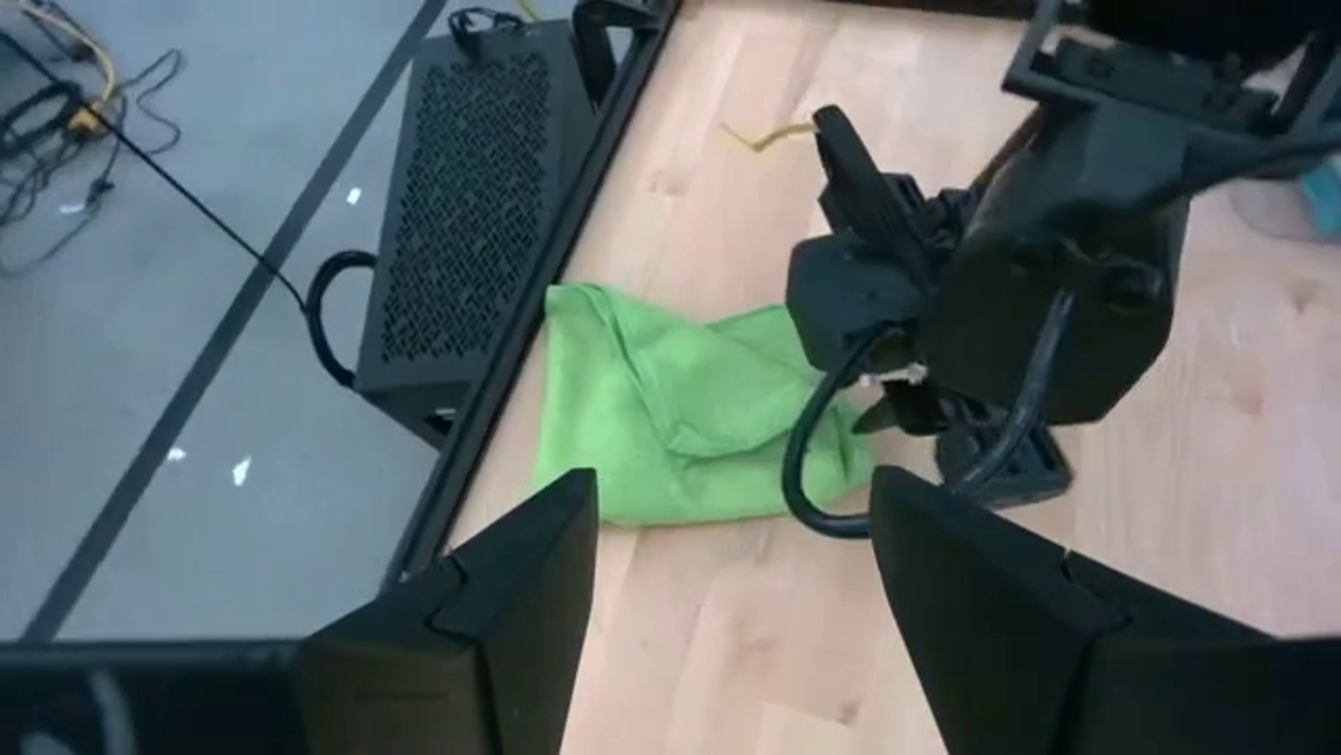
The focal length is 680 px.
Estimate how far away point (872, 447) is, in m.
0.41
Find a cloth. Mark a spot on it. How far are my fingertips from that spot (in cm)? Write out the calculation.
Where the fingertips would meet: pixel (738, 501), depth ≈ 11.0 cm
Cloth: pixel (677, 395), depth ≈ 40.5 cm
Ahead = object depth − fingertip depth = 40.5 − 11.0 = 29.5 cm
Right of the fingertips ≈ -0.9 cm
Down from the fingertips ≈ -1.2 cm
Total distance = √(ahead² + right² + down²) = √(29.5² + (-0.9)² + (-1.2)²) = 29.5 cm
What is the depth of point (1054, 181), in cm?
18.2
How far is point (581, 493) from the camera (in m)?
0.09
